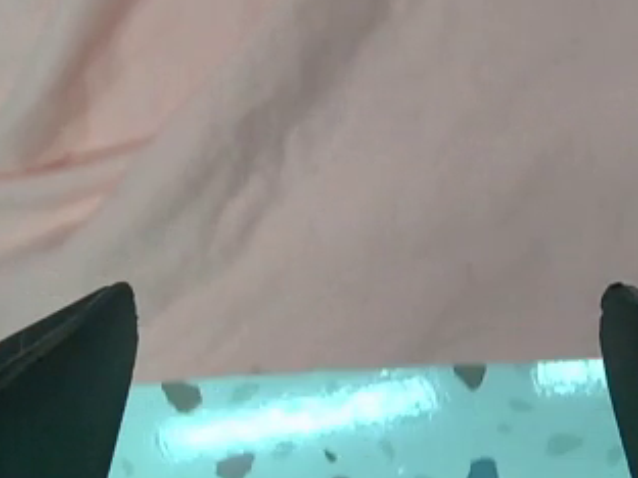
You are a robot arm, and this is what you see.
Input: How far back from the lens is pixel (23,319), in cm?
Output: Approximately 38.2 cm.
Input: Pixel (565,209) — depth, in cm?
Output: I'd say 28.3 cm.
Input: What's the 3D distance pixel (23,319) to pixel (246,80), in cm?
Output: That's roughly 15.9 cm.
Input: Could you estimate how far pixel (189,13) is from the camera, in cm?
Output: Maybe 32.5 cm.
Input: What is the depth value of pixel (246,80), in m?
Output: Its depth is about 0.320 m.
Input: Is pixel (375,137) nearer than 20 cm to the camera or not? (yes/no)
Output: no
